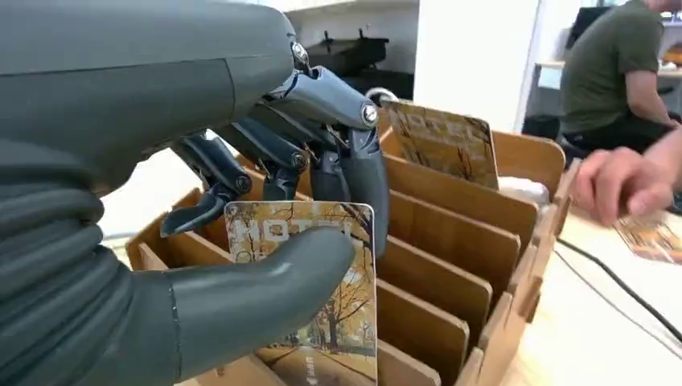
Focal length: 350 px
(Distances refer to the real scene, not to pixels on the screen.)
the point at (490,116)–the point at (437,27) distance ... 15.4 cm
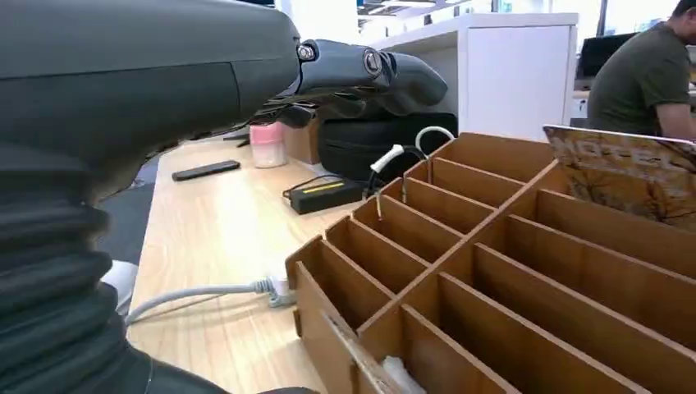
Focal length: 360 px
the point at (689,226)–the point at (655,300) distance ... 3.2 cm
